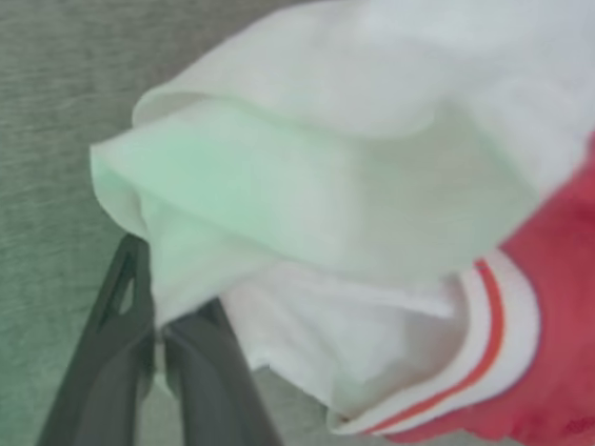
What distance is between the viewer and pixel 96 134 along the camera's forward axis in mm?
104

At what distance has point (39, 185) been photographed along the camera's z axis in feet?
0.329

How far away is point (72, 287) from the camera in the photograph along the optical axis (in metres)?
0.108

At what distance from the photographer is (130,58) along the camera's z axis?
0.105 m

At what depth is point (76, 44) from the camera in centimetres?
9.9

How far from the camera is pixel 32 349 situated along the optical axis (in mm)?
106

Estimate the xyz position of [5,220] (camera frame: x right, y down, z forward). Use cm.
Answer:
(-6.1, 0.0, 9.8)

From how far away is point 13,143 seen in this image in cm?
9.6

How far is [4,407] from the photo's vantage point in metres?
0.106

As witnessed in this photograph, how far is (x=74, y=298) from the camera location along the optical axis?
10.8 cm

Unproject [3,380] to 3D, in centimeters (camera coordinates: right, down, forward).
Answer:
(-6.4, 3.6, 10.4)

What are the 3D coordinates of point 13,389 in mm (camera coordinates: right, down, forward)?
(-63, 38, 106)
